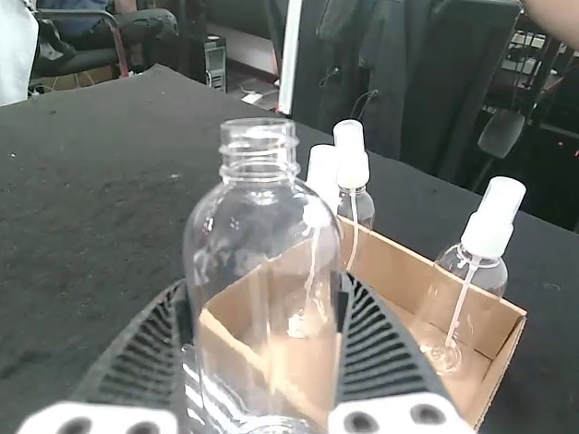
Next, the distance between the point at <331, 18> and the point at <244, 300>.
A. 547 mm B. 1167 mm
A
Which one is more distant from the lens: the point at <244, 300> or the point at <535, 361>?
A. the point at <244, 300> B. the point at <535, 361>
B
Give the range difference of the point at <403, 224> relative to the point at <104, 282>.
A. 192 mm B. 123 mm C. 79 mm D. 299 mm
C
The point at <79, 203> — depth?
A. 398 mm B. 246 mm
A
whether the point at <119, 137> is farther from the viewer than the point at <331, 18>
A. Yes B. No
B
